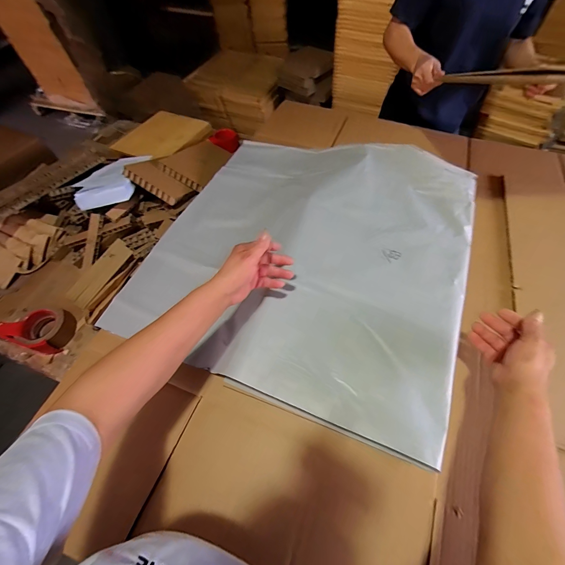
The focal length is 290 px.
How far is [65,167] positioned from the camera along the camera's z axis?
980mm

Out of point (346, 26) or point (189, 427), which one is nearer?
point (189, 427)

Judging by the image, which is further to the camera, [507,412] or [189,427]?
[189,427]

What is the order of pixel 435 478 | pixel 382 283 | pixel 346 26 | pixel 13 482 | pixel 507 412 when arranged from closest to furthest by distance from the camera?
pixel 13 482
pixel 507 412
pixel 435 478
pixel 382 283
pixel 346 26

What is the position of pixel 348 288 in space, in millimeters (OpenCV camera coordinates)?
(133, 11, 569)

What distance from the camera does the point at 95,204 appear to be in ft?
2.667

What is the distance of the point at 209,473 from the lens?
1.568ft

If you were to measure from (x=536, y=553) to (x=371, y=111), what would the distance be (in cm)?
193.2

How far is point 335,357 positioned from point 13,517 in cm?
41.3

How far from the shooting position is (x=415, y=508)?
43.0 centimetres

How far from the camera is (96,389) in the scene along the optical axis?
32.1 cm

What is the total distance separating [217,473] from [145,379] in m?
0.245

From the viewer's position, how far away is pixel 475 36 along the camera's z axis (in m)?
0.882

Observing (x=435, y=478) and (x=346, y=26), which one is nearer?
(x=435, y=478)

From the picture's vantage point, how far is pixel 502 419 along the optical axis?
1.154ft

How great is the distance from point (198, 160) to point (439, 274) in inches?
32.38

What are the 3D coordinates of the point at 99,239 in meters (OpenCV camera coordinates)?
(-0.504, -0.118, 0.812)

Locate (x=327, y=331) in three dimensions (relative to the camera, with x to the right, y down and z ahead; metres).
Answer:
(0.083, 0.090, 0.526)

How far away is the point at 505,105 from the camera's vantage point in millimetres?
1371

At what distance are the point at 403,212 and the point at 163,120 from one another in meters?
0.997

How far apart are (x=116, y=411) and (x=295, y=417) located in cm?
29.3

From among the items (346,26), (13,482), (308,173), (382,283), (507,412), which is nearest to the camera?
(13,482)

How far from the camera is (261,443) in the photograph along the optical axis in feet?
1.637
